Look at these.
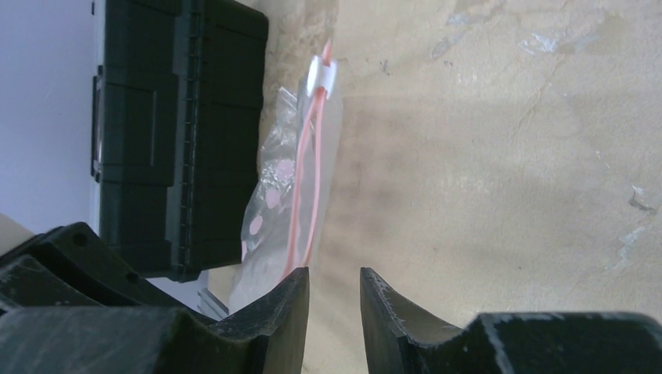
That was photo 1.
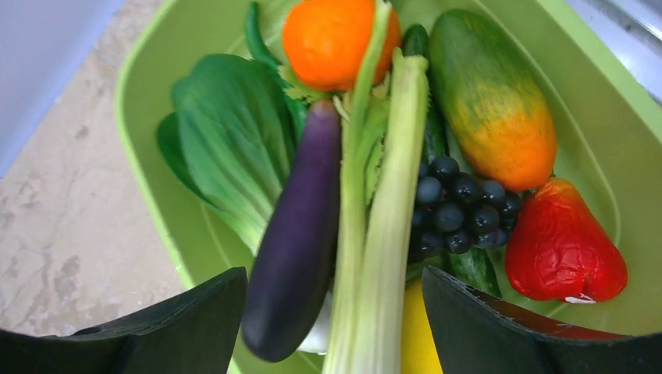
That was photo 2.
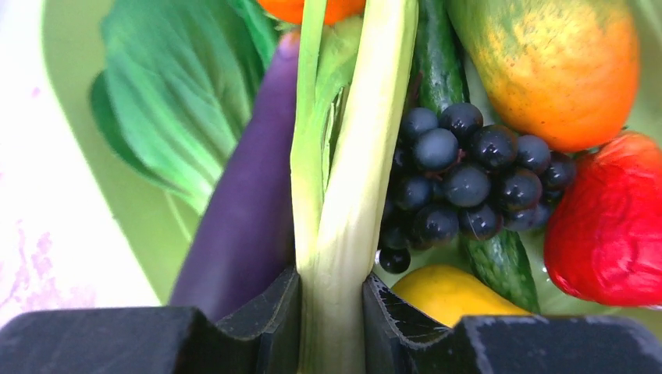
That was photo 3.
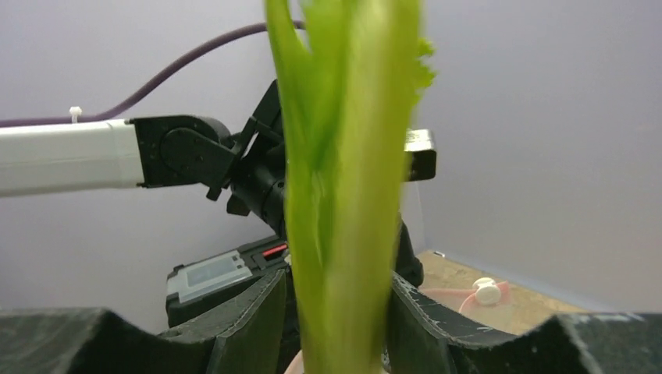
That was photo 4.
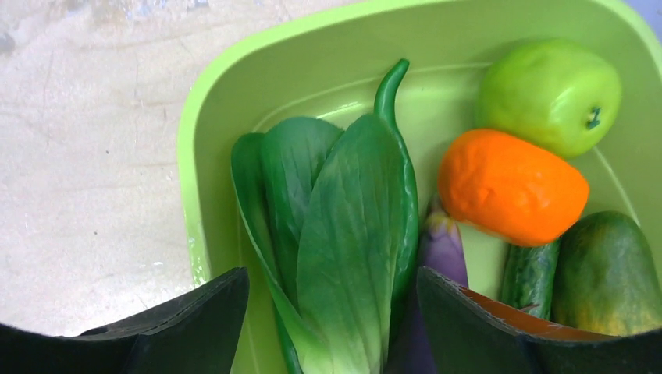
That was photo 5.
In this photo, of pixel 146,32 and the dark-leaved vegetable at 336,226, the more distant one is pixel 146,32.
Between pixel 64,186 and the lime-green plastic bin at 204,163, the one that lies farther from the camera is pixel 64,186.
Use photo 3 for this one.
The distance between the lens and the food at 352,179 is 0.12 m.
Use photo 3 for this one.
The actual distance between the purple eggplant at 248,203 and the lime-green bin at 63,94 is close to 0.17 m.
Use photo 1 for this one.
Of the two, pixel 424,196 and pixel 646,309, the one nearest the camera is pixel 646,309.
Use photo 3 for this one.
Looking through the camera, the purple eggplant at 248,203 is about 0.14 m away.
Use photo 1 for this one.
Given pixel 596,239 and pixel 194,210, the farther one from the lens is pixel 194,210.
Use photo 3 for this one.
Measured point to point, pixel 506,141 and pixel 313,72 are 0.08 m apart.
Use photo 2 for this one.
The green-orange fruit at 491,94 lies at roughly 0.19 m from the camera.
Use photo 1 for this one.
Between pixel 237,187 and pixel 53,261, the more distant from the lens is pixel 237,187.
